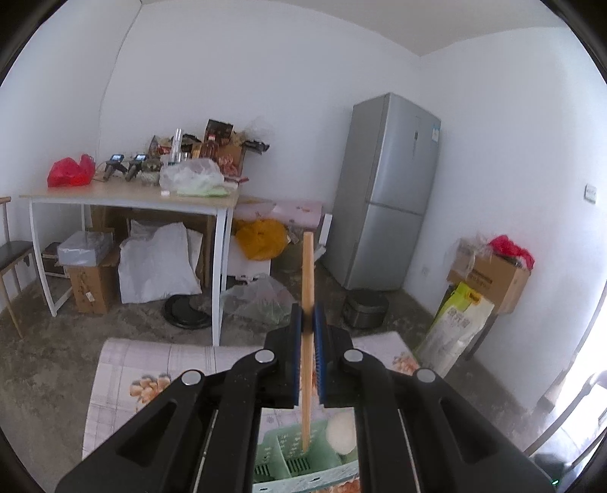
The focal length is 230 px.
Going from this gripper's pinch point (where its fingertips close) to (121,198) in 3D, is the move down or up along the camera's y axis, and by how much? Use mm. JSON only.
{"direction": "up", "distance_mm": 241}

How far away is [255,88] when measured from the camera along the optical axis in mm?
1621

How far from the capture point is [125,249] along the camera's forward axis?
99.7 cm

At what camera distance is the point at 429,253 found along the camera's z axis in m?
1.794

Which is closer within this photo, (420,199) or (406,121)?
(406,121)

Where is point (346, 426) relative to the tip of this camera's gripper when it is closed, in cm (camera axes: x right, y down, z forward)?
(4.2, 13.5, 5.1)

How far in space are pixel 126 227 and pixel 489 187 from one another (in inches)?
106.33

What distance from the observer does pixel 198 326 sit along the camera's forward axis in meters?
1.143

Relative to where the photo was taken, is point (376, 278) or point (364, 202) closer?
point (364, 202)

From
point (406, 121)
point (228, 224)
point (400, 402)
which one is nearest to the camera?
point (400, 402)

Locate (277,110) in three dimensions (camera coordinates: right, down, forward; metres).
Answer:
(-0.228, -1.263, 1.747)

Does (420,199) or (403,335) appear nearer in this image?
(403,335)

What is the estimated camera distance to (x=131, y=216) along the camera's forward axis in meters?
1.504

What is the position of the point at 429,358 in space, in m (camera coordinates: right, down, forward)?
(0.685, 0.569, 1.052)

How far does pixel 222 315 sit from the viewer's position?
4.034 ft

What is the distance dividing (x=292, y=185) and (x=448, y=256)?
1.424 m

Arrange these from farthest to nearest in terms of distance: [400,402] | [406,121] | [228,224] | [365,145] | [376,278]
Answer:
[376,278] > [365,145] > [406,121] > [228,224] > [400,402]

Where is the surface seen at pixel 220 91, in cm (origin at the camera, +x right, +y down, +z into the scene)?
(-72.1, -141.7, 155.9)

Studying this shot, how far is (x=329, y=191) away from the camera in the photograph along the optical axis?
7.006ft

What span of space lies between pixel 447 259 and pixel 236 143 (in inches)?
66.16

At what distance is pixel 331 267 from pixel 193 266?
1.203m

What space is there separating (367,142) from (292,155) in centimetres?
66.5

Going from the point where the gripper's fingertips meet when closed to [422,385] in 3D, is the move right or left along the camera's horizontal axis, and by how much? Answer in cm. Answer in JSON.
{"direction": "right", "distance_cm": 3.9}

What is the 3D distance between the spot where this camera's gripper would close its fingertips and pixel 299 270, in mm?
1922

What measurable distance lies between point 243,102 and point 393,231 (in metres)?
1.676

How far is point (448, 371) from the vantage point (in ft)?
3.243

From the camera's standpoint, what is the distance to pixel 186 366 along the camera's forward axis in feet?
1.245
